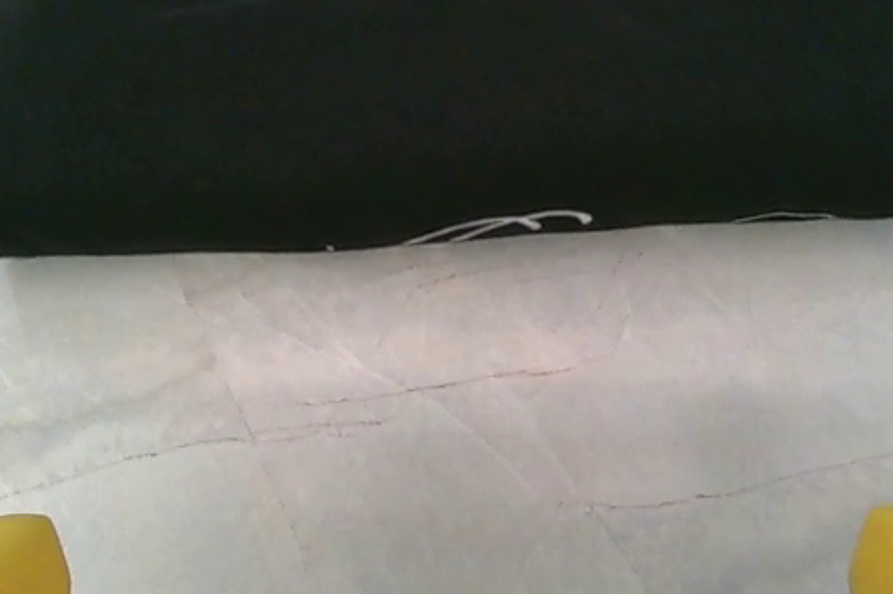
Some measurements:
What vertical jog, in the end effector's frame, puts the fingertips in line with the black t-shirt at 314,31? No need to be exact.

up 4 centimeters

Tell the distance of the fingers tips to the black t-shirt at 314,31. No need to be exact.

approximately 14 centimeters

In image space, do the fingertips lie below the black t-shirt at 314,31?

yes

